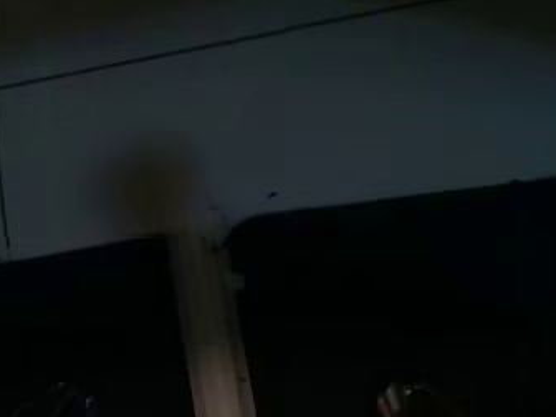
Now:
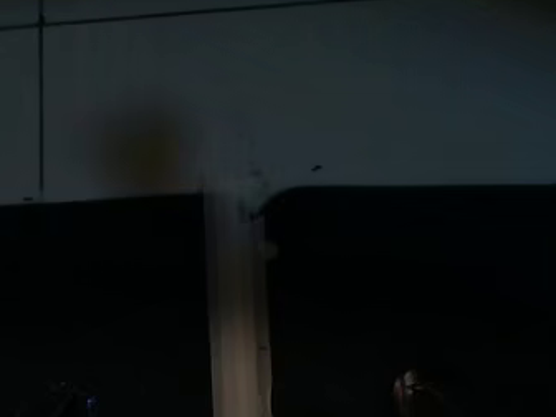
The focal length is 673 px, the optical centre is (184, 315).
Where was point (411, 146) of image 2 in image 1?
[362, 163]
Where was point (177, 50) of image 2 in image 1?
[125, 98]
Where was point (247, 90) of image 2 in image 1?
[196, 128]
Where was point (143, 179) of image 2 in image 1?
[105, 227]
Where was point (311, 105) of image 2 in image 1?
[260, 135]
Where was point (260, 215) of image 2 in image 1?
[224, 248]
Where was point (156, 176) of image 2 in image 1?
[118, 222]
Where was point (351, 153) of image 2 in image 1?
[305, 177]
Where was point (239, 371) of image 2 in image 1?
[221, 405]
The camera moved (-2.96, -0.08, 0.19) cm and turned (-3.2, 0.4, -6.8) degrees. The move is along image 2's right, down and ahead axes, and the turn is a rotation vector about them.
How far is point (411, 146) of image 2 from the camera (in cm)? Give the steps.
In image 1: (362, 163)
Lens distortion: small
Without the rotation = (362, 163) rotated by (3.2, -0.4, 6.8) degrees = (379, 146)
Parallax in x = 379 − 411 = -32 px
Pixels from centre = 379 − 184 = 195 px
Depth = (focal length × move right − pixels from centre × move ahead) / parallax = (673 × (-2.96) − 195 × 0.19) / (-32) = (-1992.08 − 37.05) / (-32) = -2029.13 / (-32) = 63.4 cm
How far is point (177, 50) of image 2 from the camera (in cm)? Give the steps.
In image 1: (125, 98)
Lens distortion: small
Without the rotation = (125, 98) rotated by (3.2, -0.4, 6.8) degrees = (148, 50)
Parallax in x = 148 − 177 = -29 px
Pixels from centre = 148 − 184 = -36 px
Depth = (focal length × move right − pixels from centre × move ahead) / parallax = (673 × (-2.96) − (-36) × 0.19) / (-29) = (-1992.08 − (-6.84)) / (-29) = -1985.24 / (-29) = 68.5 cm
